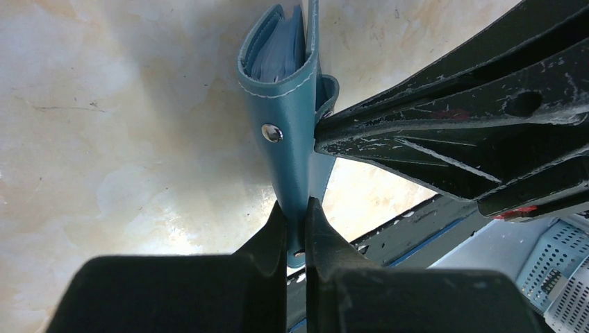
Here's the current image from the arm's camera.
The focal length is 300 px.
For this image, determine the depth of the surface at x=146, y=28. In cm, please. Round it.

11 cm

Depth ordering question: the surface at x=435, y=166 in front of the surface at x=519, y=294 relative to the camera? Write 1 for yes and 0 for no.

0

distance from camera to the surface at x=215, y=146, in cm? Round it.

15 cm

